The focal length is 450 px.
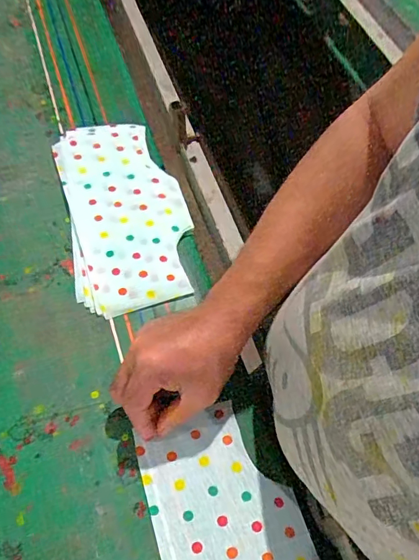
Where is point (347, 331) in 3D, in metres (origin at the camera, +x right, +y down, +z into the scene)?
(0.094, 0.036, 0.303)

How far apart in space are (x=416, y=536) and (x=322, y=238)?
0.26 meters

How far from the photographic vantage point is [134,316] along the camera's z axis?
51.7 centimetres

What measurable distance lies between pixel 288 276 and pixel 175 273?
0.16 m

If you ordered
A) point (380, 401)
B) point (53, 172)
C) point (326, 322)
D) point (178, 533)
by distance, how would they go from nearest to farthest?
point (380, 401)
point (326, 322)
point (178, 533)
point (53, 172)

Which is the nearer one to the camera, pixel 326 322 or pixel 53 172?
pixel 326 322

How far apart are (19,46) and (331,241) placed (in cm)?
56.2

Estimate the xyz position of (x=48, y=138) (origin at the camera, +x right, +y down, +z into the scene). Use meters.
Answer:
(-0.225, -0.193, 0.692)

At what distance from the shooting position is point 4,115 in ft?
2.28

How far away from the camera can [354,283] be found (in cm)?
31.2

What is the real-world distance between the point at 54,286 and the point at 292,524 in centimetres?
37.0

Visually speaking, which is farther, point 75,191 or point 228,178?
point 228,178

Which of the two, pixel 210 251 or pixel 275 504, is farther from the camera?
pixel 210 251

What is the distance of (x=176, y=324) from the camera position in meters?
0.42

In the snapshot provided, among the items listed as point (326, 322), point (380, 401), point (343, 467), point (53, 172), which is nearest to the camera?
point (380, 401)

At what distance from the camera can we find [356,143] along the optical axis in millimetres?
418

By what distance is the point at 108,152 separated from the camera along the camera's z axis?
0.66 meters

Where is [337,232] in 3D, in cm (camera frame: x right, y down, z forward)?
(11.9, -4.2, 42.3)

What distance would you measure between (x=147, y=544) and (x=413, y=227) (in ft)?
1.10

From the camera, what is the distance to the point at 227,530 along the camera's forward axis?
380 mm

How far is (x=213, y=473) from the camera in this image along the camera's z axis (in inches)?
16.09

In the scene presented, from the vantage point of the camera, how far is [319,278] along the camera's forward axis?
0.36m

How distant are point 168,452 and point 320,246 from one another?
0.24 m
